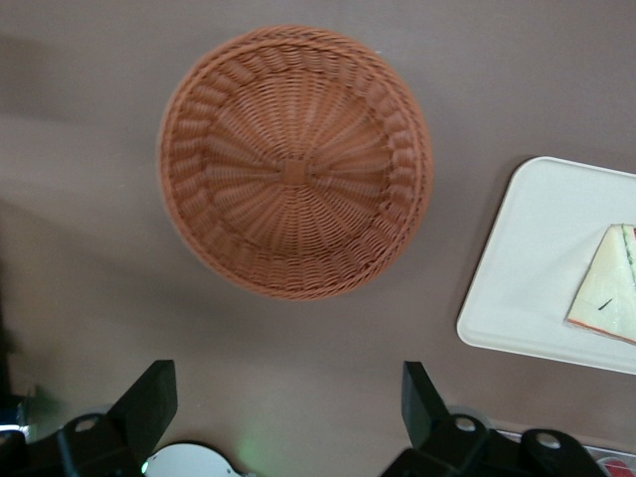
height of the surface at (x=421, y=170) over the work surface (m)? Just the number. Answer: 0.060
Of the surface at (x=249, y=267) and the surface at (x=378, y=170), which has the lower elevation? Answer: surface at (x=378, y=170)
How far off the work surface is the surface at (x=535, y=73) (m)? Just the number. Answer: 0.000
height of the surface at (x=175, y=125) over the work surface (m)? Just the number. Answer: 0.055
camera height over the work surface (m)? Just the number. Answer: 0.461
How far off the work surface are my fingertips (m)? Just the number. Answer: 0.329
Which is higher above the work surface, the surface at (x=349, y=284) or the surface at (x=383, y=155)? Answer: surface at (x=349, y=284)
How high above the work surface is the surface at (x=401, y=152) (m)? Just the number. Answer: 0.035
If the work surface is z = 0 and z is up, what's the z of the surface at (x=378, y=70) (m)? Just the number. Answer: 0.059
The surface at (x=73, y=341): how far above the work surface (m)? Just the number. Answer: 0.000
